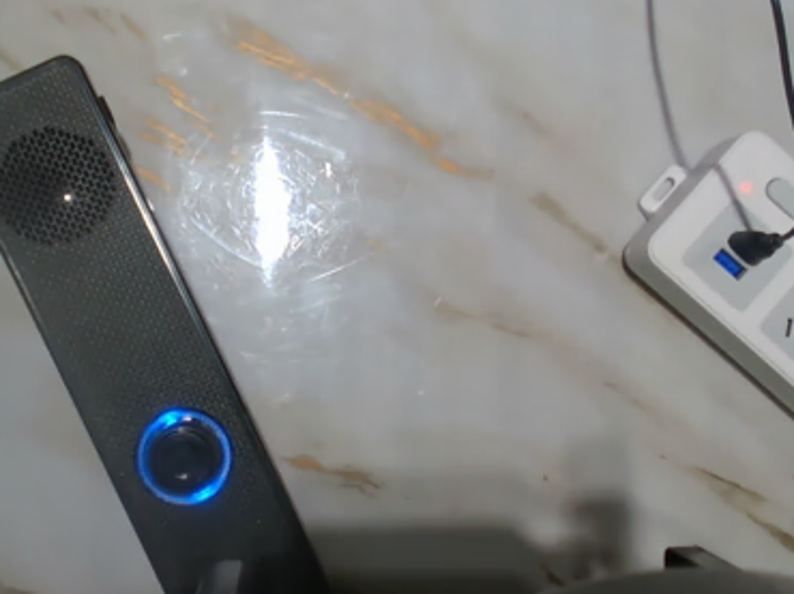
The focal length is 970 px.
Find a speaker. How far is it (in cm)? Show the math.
Position in the image: (37, 146)
Edges: (71, 395), (206, 329)
Span in pixels = √((206 − 71)² + (395 − 329)²) = 150 px
Real span ≈ 5.8 cm
Depth = focal length × real span / span in pixels = 970 × 5.8 / 150 = 37.5 cm
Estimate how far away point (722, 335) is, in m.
0.41
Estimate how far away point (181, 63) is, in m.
0.43
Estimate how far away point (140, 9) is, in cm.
42.6
